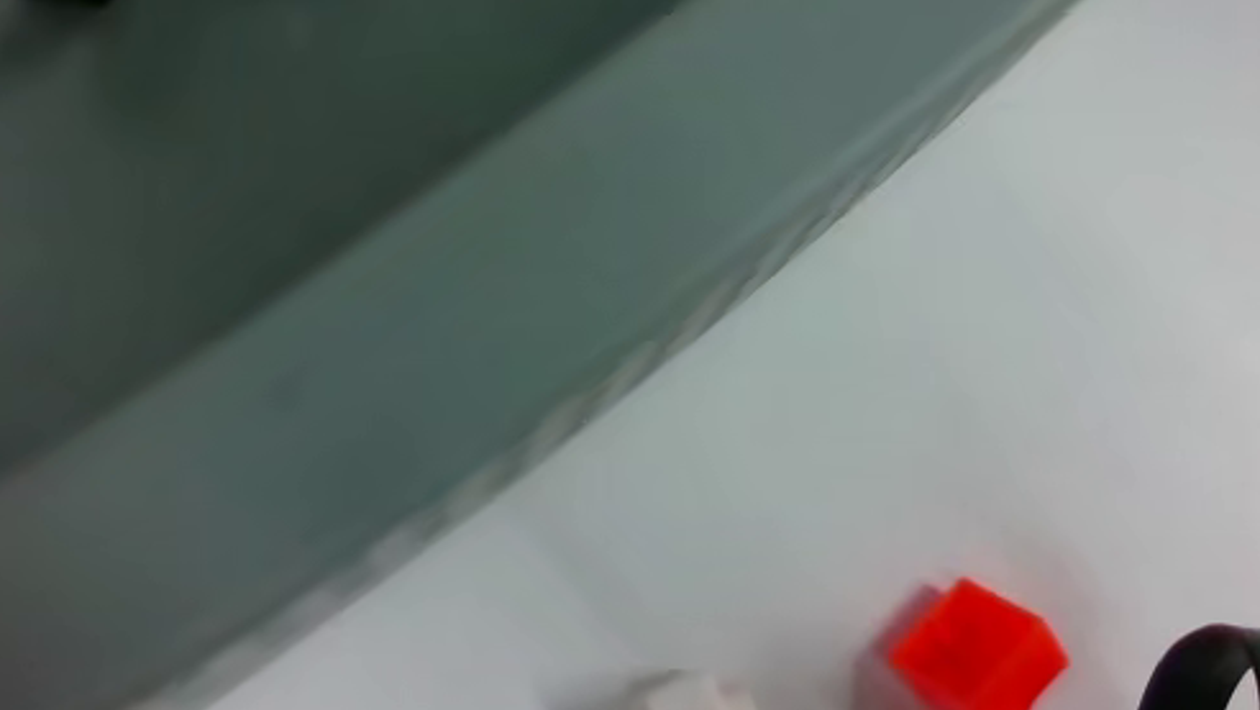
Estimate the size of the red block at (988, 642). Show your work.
True span ≈ 1.7 cm
Edges: (936, 708), (1018, 606)
Span in pixels = √((1018 - 936)² + (708 - 606)²) = 131 px
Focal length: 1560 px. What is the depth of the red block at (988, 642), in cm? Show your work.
Depth = focal length · true span / span in pixels = 1560 · 1.7 / 131 = 20.2 cm
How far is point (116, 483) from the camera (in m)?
0.06
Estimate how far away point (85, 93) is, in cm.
22.8
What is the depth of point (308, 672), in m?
0.21
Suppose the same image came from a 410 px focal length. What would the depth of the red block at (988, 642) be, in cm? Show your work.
Depth = focal length · true span / span in pixels = 410 · 1.7 / 131 = 5.3 cm
